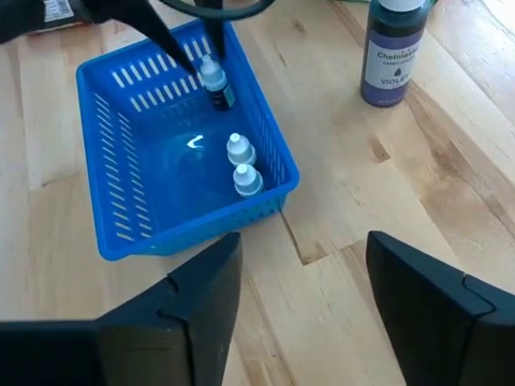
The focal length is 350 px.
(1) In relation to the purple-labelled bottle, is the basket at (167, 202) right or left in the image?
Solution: Left.
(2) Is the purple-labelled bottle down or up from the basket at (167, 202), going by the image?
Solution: Up.
